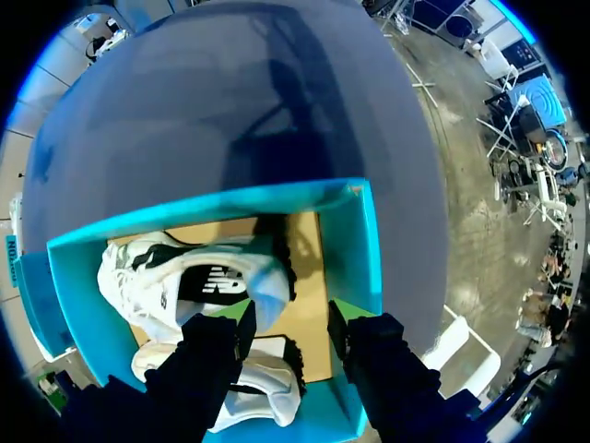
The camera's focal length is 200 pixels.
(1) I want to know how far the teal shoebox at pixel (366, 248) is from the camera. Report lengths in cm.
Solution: The estimated depth of the teal shoebox at pixel (366, 248) from the camera is 11.3 cm.
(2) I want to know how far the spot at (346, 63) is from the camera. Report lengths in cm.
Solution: The estimated depth of the spot at (346, 63) from the camera is 24.6 cm.
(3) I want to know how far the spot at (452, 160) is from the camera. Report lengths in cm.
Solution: The estimated depth of the spot at (452, 160) from the camera is 110.1 cm.
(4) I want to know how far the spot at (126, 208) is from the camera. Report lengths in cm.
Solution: The estimated depth of the spot at (126, 208) from the camera is 22.8 cm.
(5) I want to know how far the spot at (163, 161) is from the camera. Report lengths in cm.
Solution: The estimated depth of the spot at (163, 161) from the camera is 23.1 cm.
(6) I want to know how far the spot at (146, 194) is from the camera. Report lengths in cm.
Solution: The estimated depth of the spot at (146, 194) from the camera is 23.1 cm.
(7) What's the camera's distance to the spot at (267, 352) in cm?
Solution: The depth of the spot at (267, 352) is 21.8 cm.
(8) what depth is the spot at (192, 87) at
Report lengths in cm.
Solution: From where the picture was taken, the spot at (192, 87) is about 22.9 cm away.
